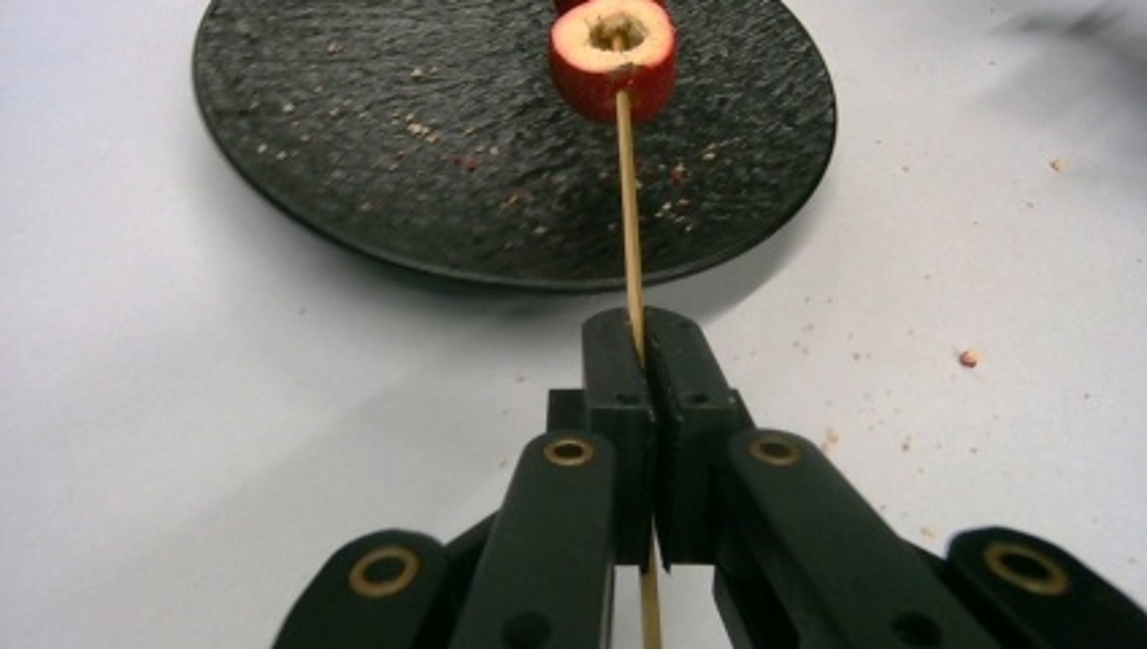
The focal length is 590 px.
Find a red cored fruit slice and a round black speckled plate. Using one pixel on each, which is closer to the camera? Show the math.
Red cored fruit slice: pixel (610, 36), depth ≈ 14.3 cm
Round black speckled plate: pixel (388, 114), depth ≈ 18.5 cm
Compare the depths: 14.3 < 18.5
Closer: red cored fruit slice
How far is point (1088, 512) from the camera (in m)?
0.152
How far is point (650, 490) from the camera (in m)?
0.083
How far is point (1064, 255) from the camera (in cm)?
20.4
